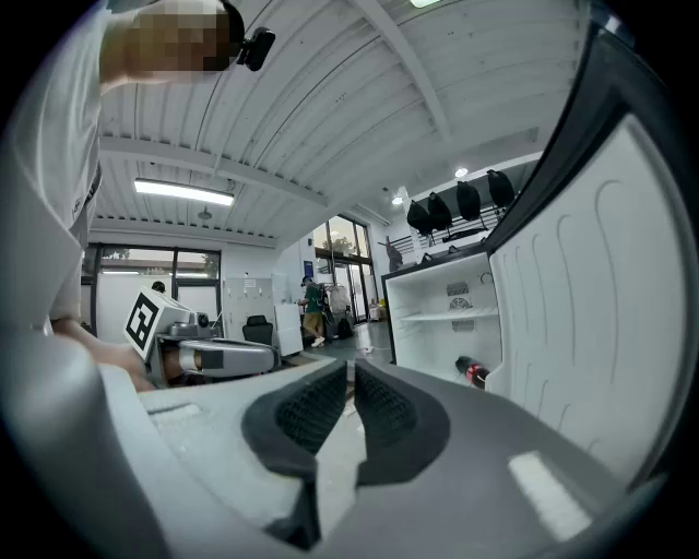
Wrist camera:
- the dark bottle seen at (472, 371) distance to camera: 41 centimeters.
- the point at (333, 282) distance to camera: 500 centimeters.
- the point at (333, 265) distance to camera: 506 centimeters.
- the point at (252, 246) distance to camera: 338 centimeters.
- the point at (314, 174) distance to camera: 205 centimeters.
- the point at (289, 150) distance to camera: 157 centimeters.
